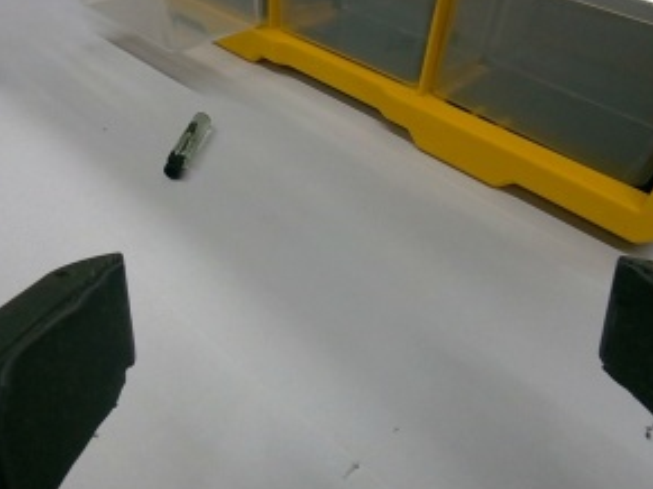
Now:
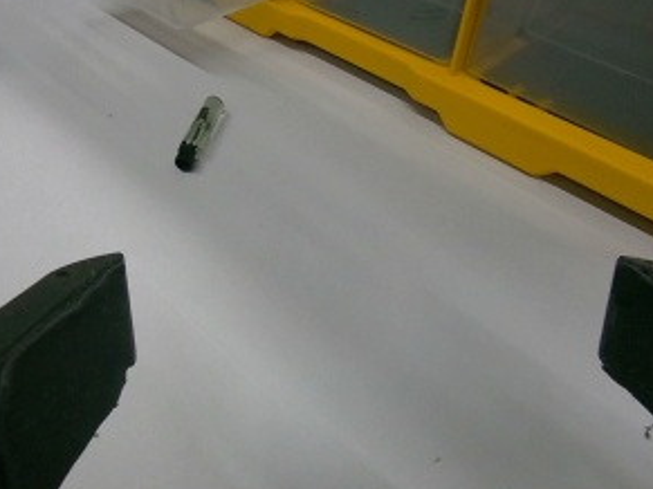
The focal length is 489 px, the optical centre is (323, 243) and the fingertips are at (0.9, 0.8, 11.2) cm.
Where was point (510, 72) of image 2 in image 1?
[473, 94]
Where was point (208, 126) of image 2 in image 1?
[196, 139]
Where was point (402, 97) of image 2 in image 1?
[376, 116]
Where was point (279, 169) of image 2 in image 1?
[261, 178]
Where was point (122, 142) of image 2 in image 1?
[115, 153]
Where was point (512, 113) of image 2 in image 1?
[475, 130]
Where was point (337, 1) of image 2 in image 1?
[318, 30]
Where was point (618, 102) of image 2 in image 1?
[566, 120]
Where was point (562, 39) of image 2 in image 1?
[521, 66]
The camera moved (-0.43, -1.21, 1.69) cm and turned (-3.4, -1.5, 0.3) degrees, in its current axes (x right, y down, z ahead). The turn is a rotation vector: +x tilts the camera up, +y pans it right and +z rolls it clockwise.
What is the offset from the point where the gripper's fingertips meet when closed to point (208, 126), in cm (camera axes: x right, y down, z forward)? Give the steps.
In image 1: (196, 139)
Lens distortion: small
Corrected for the turn = (196, 139) rotated by (3.4, 1.5, -0.3) degrees = (207, 110)
Shift in y = 110 - 126 = -16 px
Pixels from centre = 110 - 243 = -133 px
Depth = (focal length * move down - pixels from centre * move ahead) / shift = (489 * (-1.21) - (-133) * 1.69) / (-16) = (-591.69 - (-224.77)) / (-16) = -366.92 / (-16) = 22.9 cm
Right of the camera = (x - centre x) * depth / focal length = (208 - 323) * 22.9 / 489 = -5.4 cm
Down from the camera = (y - centre y) * depth / focal length = (126 - 243) * 22.9 / 489 = -5.5 cm
From the fingertips = (right, down, depth) - fingertips = (-5.4, -5.5, 22.9) - (0.9, 0.8, 11.2) = (-6.3, -6.3, 11.7) cm
Between the fingers? no
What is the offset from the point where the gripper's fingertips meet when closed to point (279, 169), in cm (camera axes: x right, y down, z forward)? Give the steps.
In image 1: (261, 178)
Lens distortion: small
Corrected for the turn = (261, 178) rotated by (3.4, 1.5, -0.3) degrees = (273, 149)
Shift in y = 149 - 169 = -20 px
Pixels from centre = 149 - 243 = -94 px
Depth = (focal length * move down - pixels from centre * move ahead) / shift = (489 * (-1.21) - (-94) * 1.69) / (-20) = (-591.69 - (-158.86)) / (-20) = -432.83 / (-20) = 21.6 cm
Right of the camera = (x - centre x) * depth / focal length = (279 - 323) * 21.6 / 489 = -1.9 cm
Down from the camera = (y - centre y) * depth / focal length = (169 - 243) * 21.6 / 489 = -3.3 cm
From the fingertips = (right, down, depth) - fingertips = (-1.9, -3.3, 21.6) - (0.9, 0.8, 11.2) = (-2.8, -4.1, 10.4) cm
Between the fingers? no
